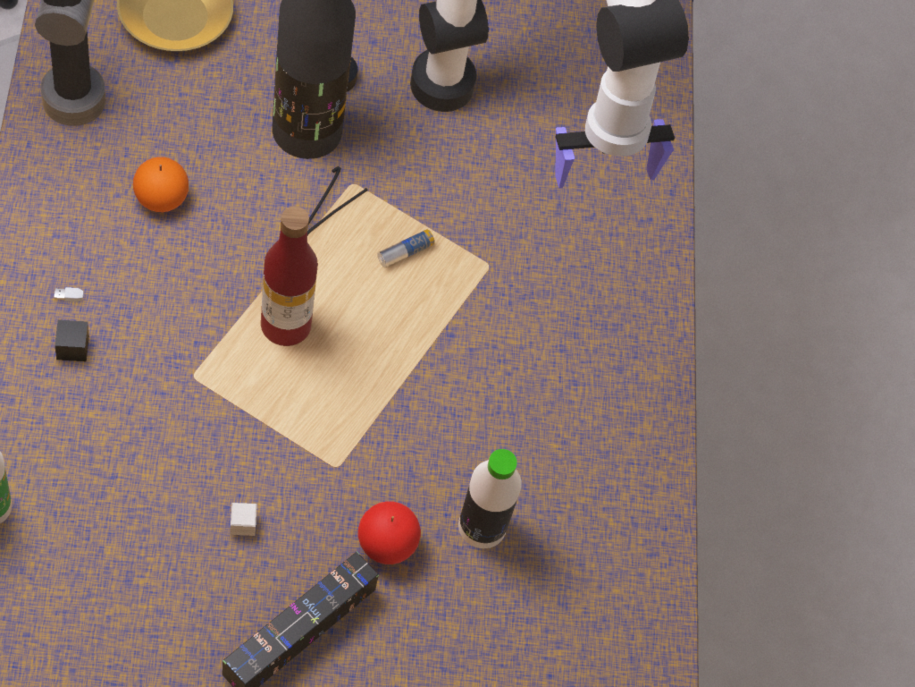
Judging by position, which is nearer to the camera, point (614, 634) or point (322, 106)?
point (614, 634)

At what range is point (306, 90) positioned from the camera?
2303mm

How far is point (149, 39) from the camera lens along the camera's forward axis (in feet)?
8.092

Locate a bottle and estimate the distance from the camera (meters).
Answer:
[289, 282], 2.168 meters

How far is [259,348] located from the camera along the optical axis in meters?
2.286

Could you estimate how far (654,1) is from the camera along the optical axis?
184.7 cm

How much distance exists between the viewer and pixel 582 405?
2301 mm

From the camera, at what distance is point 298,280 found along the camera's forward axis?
2169mm

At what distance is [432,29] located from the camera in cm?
236.3

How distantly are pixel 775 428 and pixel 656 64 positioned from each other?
1.467m

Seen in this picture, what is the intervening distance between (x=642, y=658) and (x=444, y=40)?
0.776m

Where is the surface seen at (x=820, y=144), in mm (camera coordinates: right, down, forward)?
(660, -361, 3544)

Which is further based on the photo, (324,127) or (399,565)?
(324,127)

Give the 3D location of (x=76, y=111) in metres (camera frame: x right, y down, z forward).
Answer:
(-0.465, -0.283, 2.380)

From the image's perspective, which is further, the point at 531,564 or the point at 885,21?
the point at 885,21

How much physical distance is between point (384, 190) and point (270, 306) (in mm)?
271

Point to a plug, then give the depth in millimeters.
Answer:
(69, 294), 2280 millimeters

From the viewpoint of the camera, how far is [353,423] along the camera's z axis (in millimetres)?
2253

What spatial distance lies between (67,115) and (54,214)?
0.130 m
